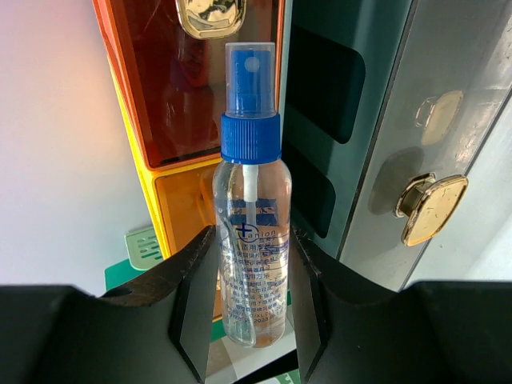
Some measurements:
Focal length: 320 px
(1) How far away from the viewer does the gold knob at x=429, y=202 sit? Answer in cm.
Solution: 13.5
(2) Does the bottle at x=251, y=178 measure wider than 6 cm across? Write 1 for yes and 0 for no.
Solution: 0
